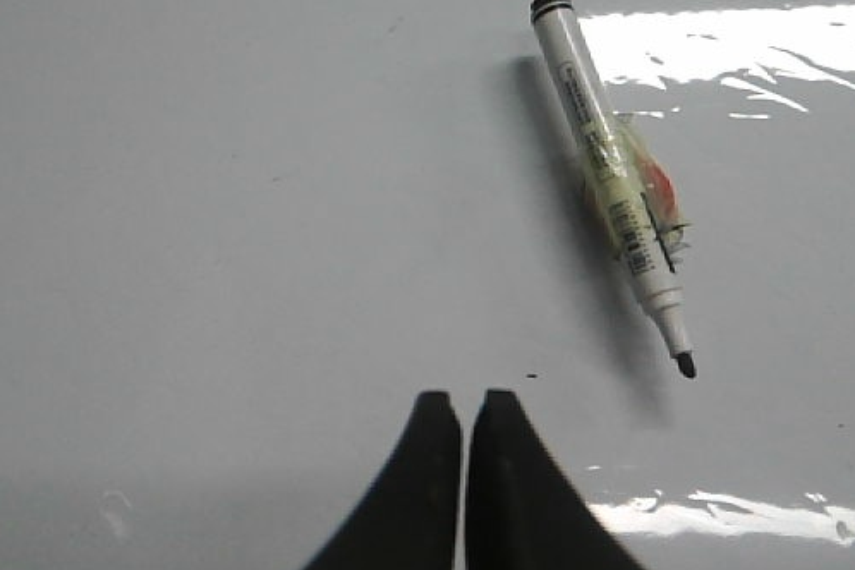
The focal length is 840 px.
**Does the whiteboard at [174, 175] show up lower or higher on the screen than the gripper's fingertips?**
higher

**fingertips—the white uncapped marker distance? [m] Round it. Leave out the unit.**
0.16

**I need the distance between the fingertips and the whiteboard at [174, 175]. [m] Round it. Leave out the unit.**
0.21

